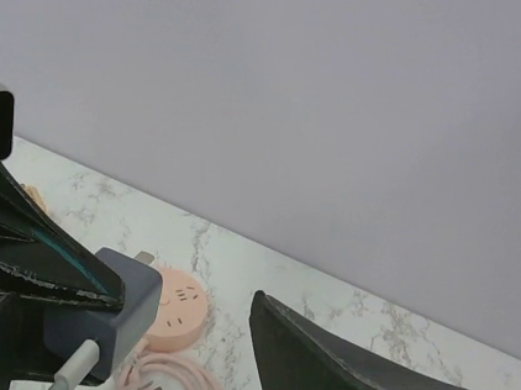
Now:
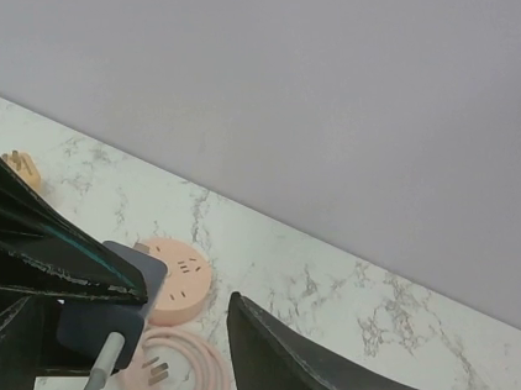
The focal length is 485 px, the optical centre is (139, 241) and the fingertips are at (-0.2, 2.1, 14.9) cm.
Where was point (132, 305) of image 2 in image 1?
[105, 312]
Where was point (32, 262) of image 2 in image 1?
out of view
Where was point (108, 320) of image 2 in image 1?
[82, 327]
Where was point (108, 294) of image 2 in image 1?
[77, 299]
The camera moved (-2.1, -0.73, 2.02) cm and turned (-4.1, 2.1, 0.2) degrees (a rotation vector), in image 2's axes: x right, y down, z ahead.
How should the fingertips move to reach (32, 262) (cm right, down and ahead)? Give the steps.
Same point in image 1: out of view, so can't triangulate
Depth ≈ 13.9 cm
Right of the camera = (x - centre x) × depth / focal length = (32 - 139) × 13.9 / 485 = -3.1 cm
Down from the camera = (y - centre y) × depth / focal length = (262 - 241) × 13.9 / 485 = 0.6 cm
Offset = (right, down, depth) - fingertips = (-3.1, 0.6, 13.9) - (-0.2, 2.1, 14.9) = (-2.9, -1.5, -1.0) cm
Between the fingers? maybe
